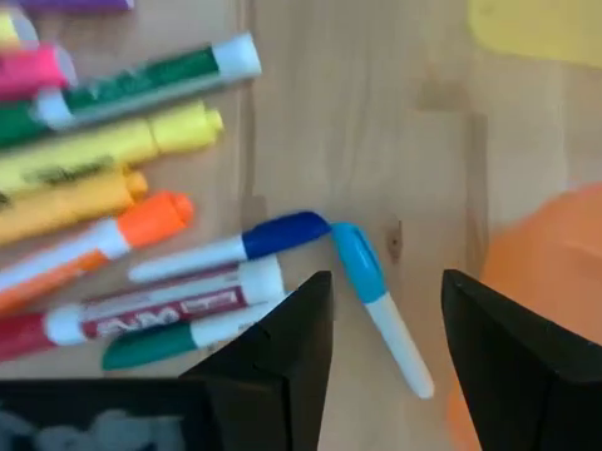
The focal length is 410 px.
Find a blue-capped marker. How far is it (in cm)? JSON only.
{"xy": [356, 254], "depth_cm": 18.2}
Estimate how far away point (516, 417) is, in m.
0.072
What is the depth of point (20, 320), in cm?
16.0
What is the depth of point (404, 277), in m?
0.195
